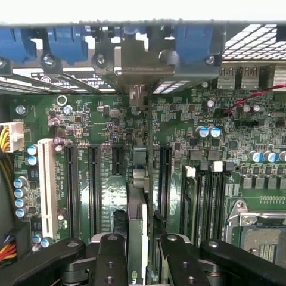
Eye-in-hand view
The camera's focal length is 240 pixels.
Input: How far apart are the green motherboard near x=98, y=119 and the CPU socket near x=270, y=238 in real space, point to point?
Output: ~18.7 centimetres
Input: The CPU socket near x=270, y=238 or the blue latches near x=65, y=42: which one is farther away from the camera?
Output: the CPU socket
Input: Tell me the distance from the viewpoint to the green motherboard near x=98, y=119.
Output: ~20.0 centimetres
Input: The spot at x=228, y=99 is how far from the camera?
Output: ~19.9 centimetres
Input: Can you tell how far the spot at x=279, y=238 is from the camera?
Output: ~21.6 centimetres
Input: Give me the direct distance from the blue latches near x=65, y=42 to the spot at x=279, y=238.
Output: ~23.6 centimetres
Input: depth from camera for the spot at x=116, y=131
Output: ~20.1 centimetres
